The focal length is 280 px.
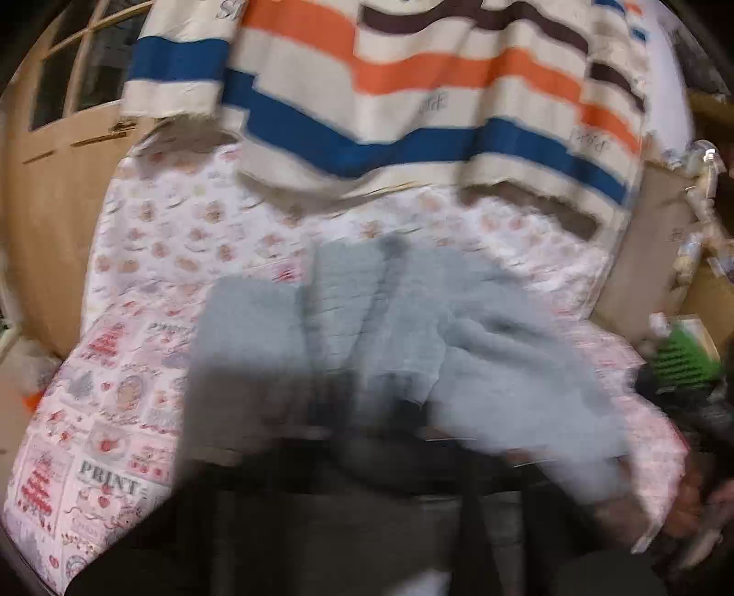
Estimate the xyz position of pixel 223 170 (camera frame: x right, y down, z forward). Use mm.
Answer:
(-214, -204, 351)

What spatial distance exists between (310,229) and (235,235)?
0.126 m

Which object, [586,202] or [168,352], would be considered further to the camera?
[586,202]

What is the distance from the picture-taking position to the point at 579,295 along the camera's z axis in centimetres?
63.4

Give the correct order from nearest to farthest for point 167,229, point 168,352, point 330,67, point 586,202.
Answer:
point 168,352 < point 330,67 < point 167,229 < point 586,202

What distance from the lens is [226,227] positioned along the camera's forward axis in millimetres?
403

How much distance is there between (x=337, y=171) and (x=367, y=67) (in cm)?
16.7

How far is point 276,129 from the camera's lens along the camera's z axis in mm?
293

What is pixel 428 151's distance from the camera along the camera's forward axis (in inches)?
16.09

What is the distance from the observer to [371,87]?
298mm

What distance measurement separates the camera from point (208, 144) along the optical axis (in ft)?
1.106

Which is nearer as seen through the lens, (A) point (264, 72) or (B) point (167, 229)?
(A) point (264, 72)

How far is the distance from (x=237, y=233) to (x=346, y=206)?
181 mm

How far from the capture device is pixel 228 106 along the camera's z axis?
320mm

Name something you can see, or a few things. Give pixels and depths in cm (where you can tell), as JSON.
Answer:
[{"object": "striped curtain", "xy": [413, 91], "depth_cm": 28.3}, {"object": "grey pants", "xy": [367, 330]}, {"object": "patterned bedsheet", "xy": [110, 412]}, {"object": "wooden door", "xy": [46, 183]}]

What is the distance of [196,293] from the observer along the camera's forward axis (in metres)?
0.293

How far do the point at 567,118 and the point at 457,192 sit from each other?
27.1cm

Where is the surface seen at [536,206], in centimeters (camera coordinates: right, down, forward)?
(35.8, -20.7, 48.6)
